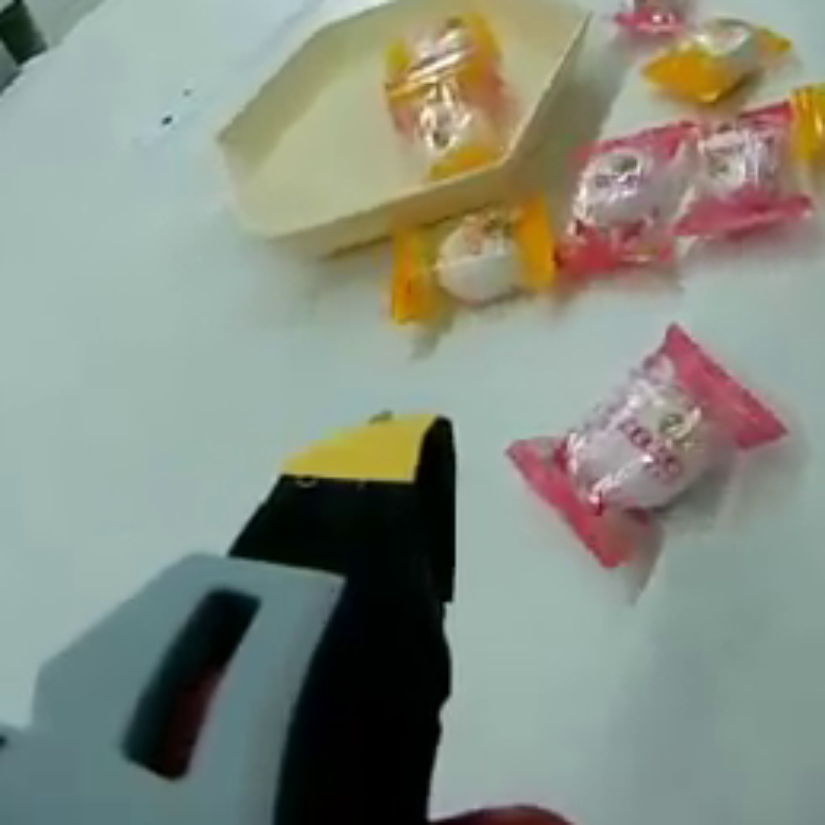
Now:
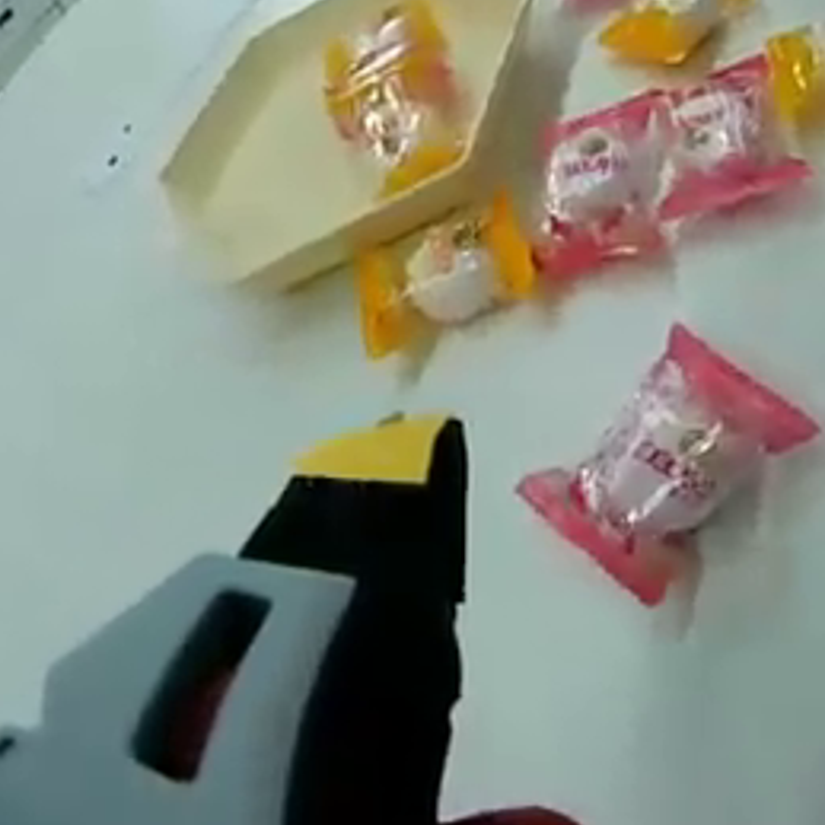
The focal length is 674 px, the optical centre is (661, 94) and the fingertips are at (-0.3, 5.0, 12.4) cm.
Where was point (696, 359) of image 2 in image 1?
[687, 357]
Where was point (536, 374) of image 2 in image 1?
[540, 357]
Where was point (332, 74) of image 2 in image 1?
[393, 71]
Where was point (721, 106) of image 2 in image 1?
[743, 142]
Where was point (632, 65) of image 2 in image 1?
[671, 98]
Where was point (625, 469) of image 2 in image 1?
[607, 440]
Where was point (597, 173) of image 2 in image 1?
[624, 188]
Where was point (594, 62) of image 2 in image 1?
[636, 91]
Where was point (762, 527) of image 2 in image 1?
[726, 512]
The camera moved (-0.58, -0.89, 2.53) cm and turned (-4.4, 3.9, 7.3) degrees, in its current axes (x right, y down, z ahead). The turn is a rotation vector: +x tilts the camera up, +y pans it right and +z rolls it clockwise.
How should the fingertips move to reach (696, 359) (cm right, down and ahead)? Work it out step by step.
Same point in image 1: (687, 357)
Lens distortion: small
With the camera's turn undone = (687, 357) rotated by (4.4, -3.9, -7.3) degrees = (670, 296)
Parallax in y = 296 - 359 = -63 px
Pixels from centre = 296 - 94 = 202 px
Depth = (focal length * move down - pixels from centre * move ahead) / parallax = (674 * (-0.89) - 202 * 2.53) / (-63) = (-599.86 - 511.06) / (-63) = -1110.92 / (-63) = 17.6 cm
Right of the camera ~ 1.0 cm
Down from the camera ~ 7.3 cm
Offset = (right, down, depth) - fingertips = (1.0, 7.3, 17.6) - (-0.3, 5.0, 12.4) = (1.3, 2.3, 5.2) cm
Between the fingers? no
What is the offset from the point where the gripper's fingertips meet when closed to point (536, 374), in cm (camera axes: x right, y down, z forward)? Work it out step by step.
Same point in image 1: (540, 357)
Lens distortion: significant, but it mostly cancels in the depth
With the camera's turn undone = (540, 357) rotated by (4.4, -3.9, -7.3) degrees = (527, 318)
Parallax in y = 318 - 374 = -56 px
Pixels from centre = 318 - 94 = 224 px
Depth = (focal length * move down - pixels from centre * move ahead) / parallax = (674 * (-0.89) - 224 * 2.53) / (-56) = (-599.86 - 566.72) / (-56) = -1166.58 / (-56) = 20.8 cm
Right of the camera ~ -4.2 cm
Down from the camera ~ 9.4 cm
Offset = (right, down, depth) - fingertips = (-4.2, 9.4, 20.8) - (-0.3, 5.0, 12.4) = (-3.9, 4.4, 8.4) cm
Between the fingers? no
